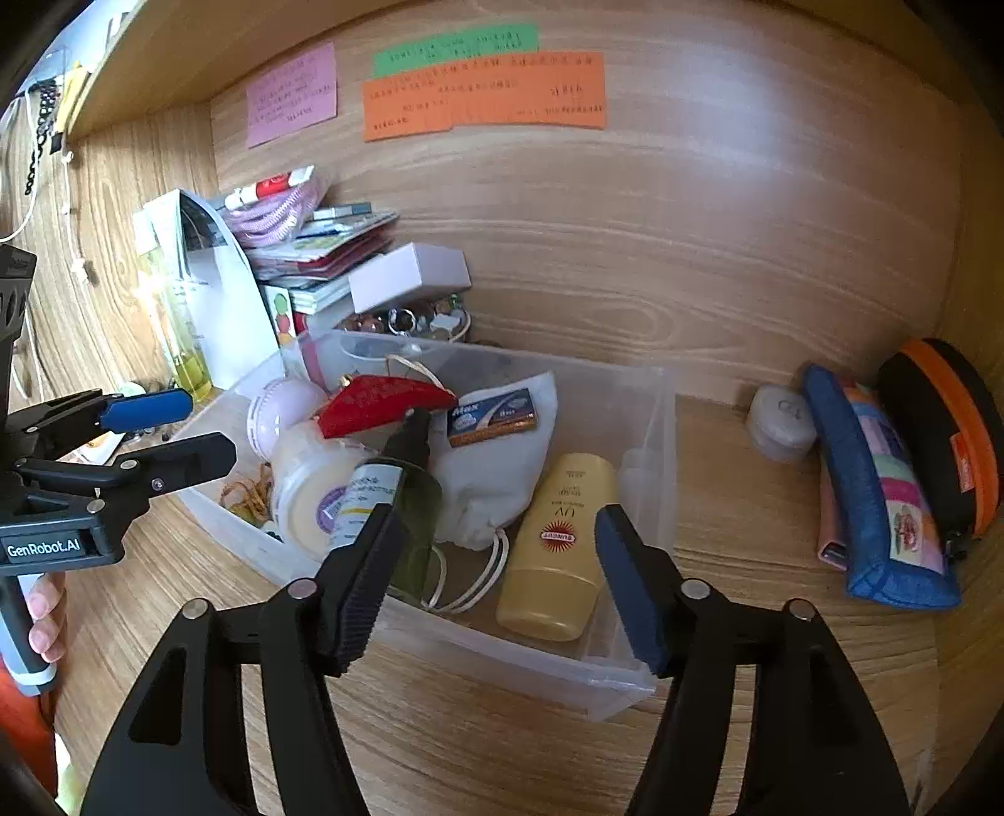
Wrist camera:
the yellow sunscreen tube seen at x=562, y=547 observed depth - 16.7 centimetres
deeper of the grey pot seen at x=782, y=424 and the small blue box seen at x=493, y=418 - the grey pot
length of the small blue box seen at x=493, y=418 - 4.6 centimetres
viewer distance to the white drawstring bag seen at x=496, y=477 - 18.2 centimetres
